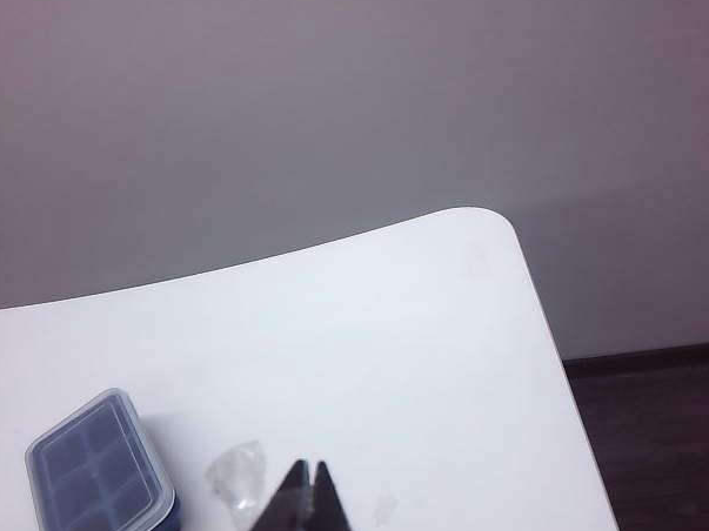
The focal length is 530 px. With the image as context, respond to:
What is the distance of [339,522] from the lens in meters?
0.08

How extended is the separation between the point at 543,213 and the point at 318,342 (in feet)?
1.82

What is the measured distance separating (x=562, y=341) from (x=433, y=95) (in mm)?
616

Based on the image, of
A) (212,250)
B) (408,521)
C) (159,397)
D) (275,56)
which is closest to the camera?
(408,521)

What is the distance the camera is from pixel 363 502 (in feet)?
1.00

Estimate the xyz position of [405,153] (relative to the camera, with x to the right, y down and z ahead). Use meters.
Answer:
(0.072, -0.159, 0.757)

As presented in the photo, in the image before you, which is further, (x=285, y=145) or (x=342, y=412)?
(x=285, y=145)

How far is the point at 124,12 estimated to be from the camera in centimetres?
62.0

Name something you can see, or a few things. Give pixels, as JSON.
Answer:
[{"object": "small clear scrap", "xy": [236, 482]}]

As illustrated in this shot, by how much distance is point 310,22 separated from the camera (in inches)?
24.97

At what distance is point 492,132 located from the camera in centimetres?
74.0

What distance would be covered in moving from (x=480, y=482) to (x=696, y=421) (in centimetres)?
99.9

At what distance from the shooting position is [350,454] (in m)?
0.33

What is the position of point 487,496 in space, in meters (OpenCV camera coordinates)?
(0.072, 0.124, 0.289)

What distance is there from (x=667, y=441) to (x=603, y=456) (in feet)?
0.41

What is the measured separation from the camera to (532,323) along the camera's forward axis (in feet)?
1.22

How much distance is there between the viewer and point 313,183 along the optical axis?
78.4 cm

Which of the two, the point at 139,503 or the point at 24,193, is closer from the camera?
the point at 139,503
